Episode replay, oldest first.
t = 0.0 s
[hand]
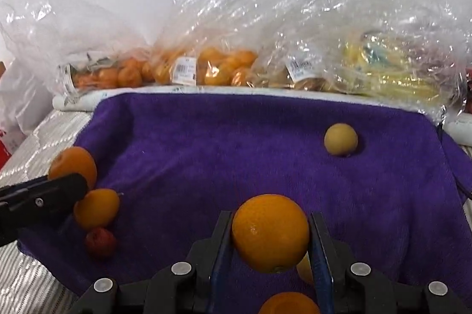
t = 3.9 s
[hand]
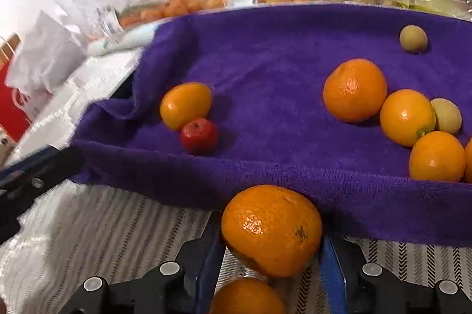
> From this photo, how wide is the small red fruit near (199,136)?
approx. 25 millimetres
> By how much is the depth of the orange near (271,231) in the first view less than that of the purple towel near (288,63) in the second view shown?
122 millimetres
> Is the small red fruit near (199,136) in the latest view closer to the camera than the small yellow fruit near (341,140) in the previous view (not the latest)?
yep
